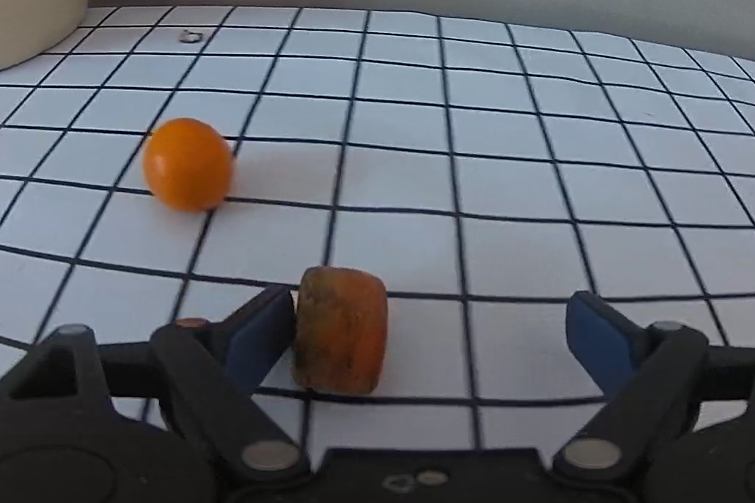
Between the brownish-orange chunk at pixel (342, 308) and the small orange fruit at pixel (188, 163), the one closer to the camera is the brownish-orange chunk.
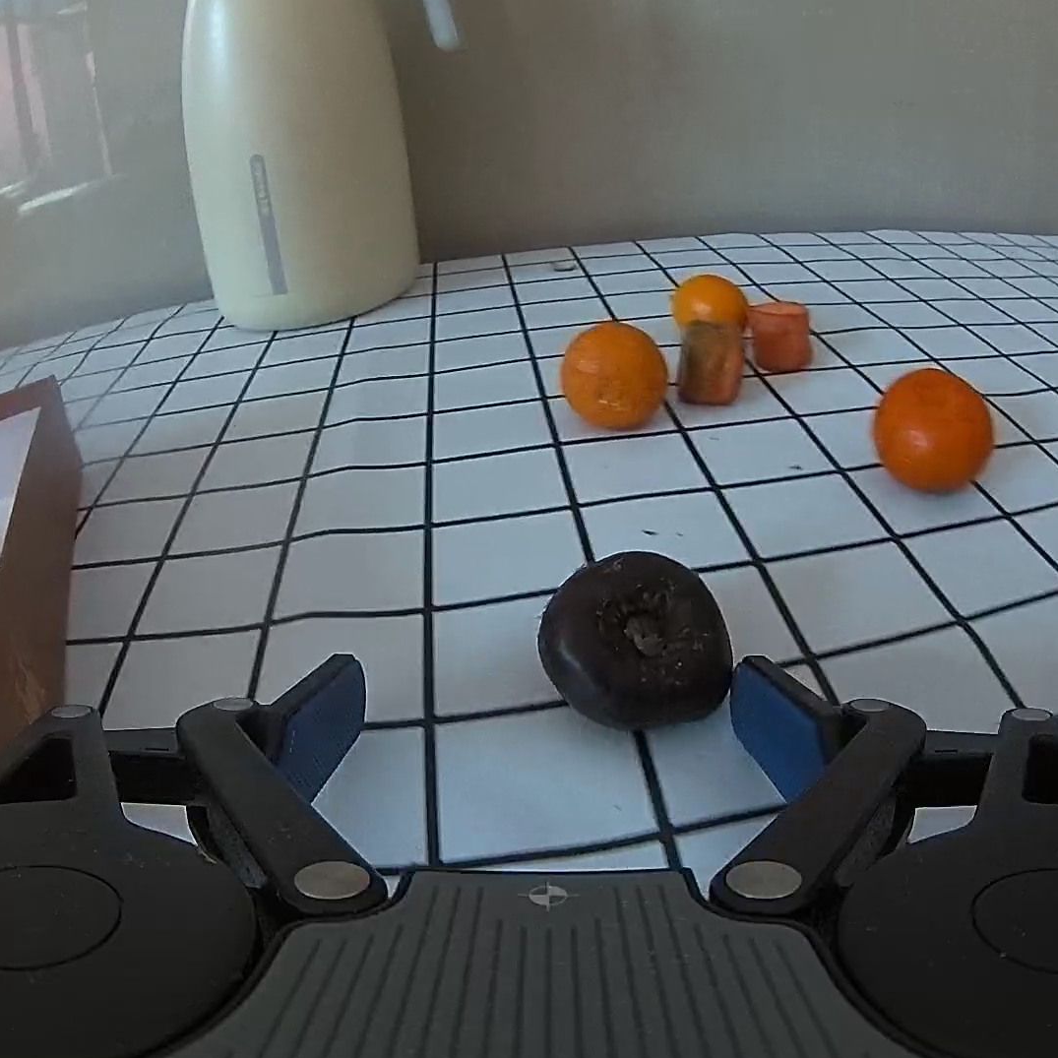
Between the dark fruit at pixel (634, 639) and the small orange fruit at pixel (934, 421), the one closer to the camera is the dark fruit.
